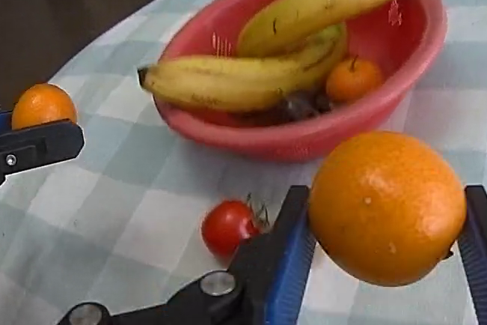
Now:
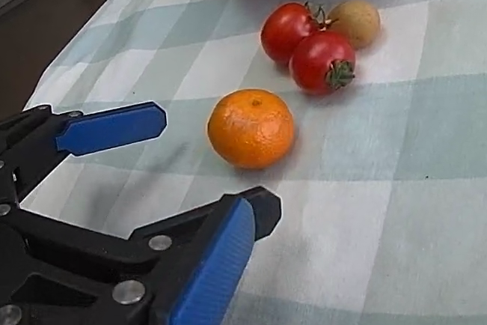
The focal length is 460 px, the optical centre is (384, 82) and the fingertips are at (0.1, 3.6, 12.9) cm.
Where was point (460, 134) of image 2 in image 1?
out of view
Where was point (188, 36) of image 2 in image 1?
[131, 172]
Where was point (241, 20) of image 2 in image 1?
[185, 173]
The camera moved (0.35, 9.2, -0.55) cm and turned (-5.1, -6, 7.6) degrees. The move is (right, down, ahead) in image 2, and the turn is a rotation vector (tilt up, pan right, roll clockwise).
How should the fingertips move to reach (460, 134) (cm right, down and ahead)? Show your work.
In image 1: out of view, so can't triangulate
Estimated depth ≈ 18.1 cm
Right of the camera = (x - centre x) × depth / focal length = (460 - 384) × 18.1 / 460 = 3.0 cm
Down from the camera = (y - centre y) × depth / focal length = (134 - 82) × 18.1 / 460 = 2.0 cm
Offset = (right, down, depth) - fingertips = (3.0, 2.0, 18.1) - (0.1, 3.6, 12.9) = (2.9, -1.6, 5.2) cm
Between the fingers? no
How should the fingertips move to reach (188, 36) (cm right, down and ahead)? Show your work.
In image 1: (131, 172)
Lens distortion: too large to triangulate
Estimated depth ≈ 31.7 cm
Right of the camera ≈ -14.5 cm
Down from the camera ≈ -3.4 cm
Offset = (right, down, depth) - fingertips = (-14.5, -3.4, 31.7) - (0.1, 3.6, 12.9) = (-14.6, -7.0, 18.8) cm
Between the fingers? no
